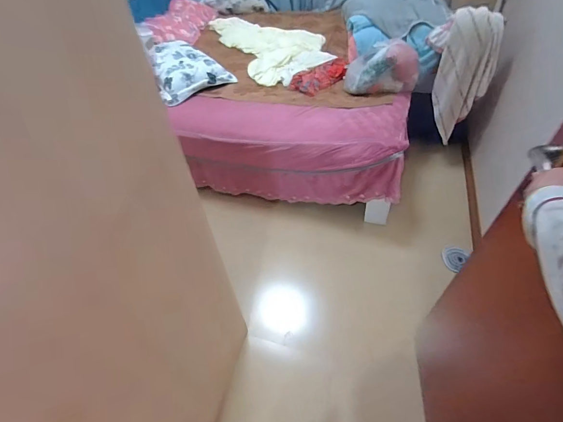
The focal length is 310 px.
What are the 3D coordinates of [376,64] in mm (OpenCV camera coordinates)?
(482, -755, 1627)

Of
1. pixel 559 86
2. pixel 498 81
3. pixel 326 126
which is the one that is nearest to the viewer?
pixel 559 86

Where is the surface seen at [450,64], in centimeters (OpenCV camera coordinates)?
(86.2, -75.3, 163.7)

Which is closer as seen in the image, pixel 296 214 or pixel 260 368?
pixel 260 368

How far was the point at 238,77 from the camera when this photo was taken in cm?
201.5

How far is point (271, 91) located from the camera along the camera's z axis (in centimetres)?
188.8

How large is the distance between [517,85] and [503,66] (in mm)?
237

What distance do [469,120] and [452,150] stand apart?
0.182 metres

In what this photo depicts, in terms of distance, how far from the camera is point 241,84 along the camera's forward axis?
196.0 centimetres

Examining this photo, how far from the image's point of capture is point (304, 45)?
7.064ft

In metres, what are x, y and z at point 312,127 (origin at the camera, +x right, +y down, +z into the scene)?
(0.155, -0.428, 1.597)

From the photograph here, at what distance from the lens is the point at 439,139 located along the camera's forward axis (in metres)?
1.896

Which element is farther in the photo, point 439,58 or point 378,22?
point 378,22

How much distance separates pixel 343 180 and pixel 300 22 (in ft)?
5.240

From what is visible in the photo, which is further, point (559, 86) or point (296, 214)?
point (296, 214)

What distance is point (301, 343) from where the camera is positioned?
53.71 inches

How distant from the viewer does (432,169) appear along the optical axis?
1.888 metres

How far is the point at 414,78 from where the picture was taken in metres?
1.735

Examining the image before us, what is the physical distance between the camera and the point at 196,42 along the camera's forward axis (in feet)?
8.265

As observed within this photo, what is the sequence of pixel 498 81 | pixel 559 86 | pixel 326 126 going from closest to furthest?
1. pixel 559 86
2. pixel 326 126
3. pixel 498 81

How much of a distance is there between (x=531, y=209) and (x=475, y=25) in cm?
144.1

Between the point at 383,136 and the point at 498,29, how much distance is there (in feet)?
2.331

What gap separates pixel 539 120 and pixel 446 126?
56.8cm
